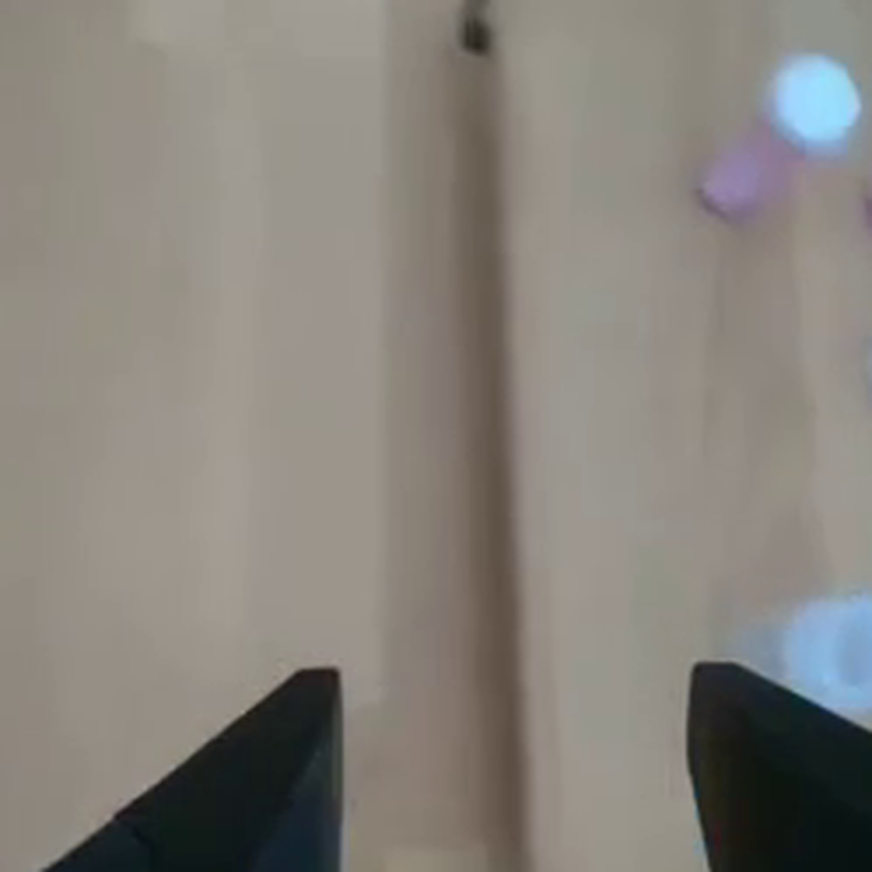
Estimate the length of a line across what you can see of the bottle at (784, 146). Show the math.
True size ~ 6.3 cm
Opposite edges: (733, 221), (843, 63)
Apparent size = sqrt((843 - 733)**2 + (221 - 63)**2) = 193 px
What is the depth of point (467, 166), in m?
0.422
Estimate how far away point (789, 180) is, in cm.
39.1
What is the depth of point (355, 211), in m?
0.413
